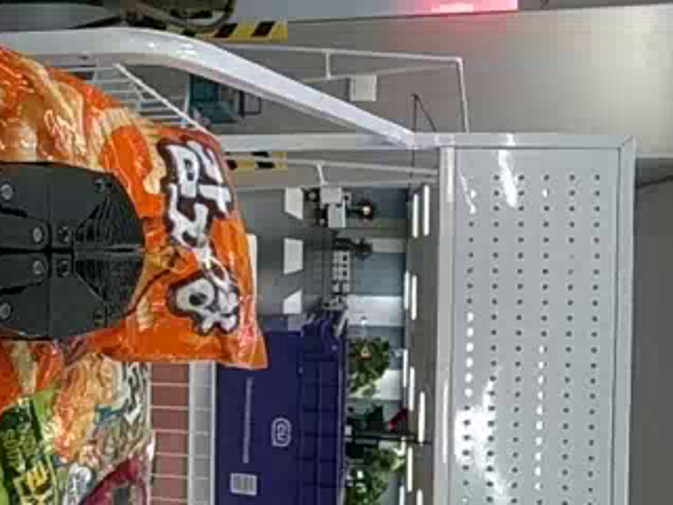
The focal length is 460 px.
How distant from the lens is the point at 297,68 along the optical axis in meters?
2.120

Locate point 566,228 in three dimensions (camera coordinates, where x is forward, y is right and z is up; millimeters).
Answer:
(493, 237, 25)

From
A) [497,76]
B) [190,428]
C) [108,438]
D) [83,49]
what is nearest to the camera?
[83,49]

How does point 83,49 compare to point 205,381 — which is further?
point 205,381

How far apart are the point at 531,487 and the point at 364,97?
187.3cm

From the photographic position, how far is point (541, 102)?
6.775ft

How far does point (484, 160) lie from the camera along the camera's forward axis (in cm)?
49.5

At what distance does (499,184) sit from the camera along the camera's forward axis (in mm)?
495

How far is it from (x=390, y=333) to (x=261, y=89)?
29.642ft

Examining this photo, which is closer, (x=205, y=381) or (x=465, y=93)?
(x=205, y=381)

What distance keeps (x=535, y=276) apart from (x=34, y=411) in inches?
18.26

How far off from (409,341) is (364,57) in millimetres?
7523

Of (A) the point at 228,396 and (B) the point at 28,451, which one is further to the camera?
(A) the point at 228,396

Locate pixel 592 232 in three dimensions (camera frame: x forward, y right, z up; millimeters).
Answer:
(491, 262, 21)

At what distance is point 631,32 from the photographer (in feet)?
6.704

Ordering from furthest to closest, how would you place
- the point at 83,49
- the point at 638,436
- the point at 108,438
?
1. the point at 638,436
2. the point at 108,438
3. the point at 83,49

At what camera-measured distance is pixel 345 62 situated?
2124 mm

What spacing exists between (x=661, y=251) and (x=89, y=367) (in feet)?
9.274

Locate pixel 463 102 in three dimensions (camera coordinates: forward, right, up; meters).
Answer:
(1.965, 0.530, 0.635)

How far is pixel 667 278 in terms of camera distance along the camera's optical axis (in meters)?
2.425

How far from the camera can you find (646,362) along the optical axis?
259.1 cm

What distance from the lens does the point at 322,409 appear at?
1.131 metres

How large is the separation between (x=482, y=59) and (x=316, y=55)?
746mm
